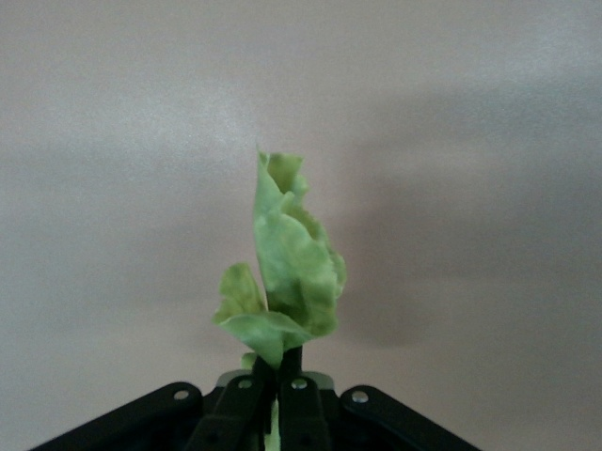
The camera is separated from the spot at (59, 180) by 0.27 metres.
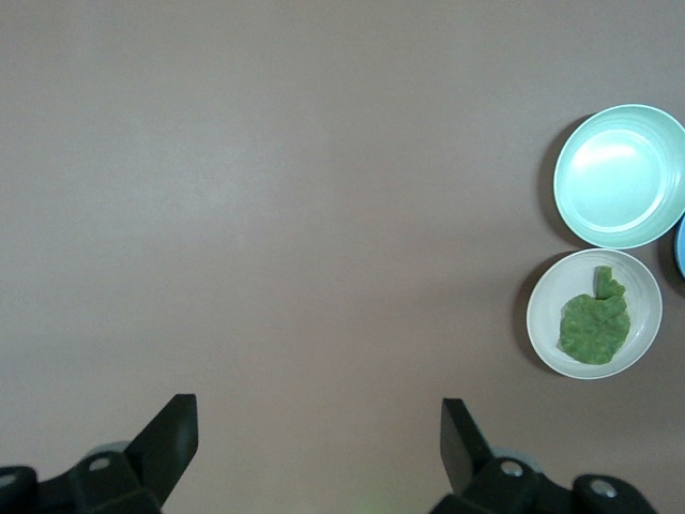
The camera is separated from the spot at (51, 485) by 0.11 metres.
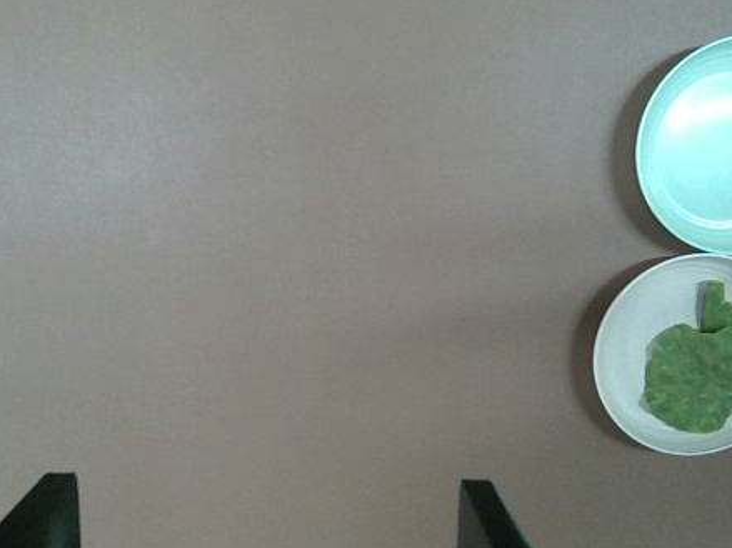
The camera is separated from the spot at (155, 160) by 0.59 metres.
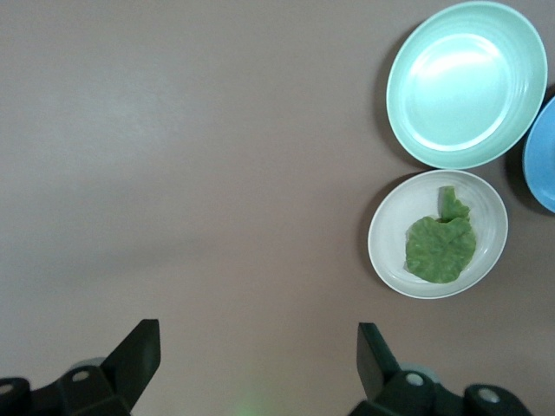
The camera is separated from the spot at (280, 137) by 0.46 metres.
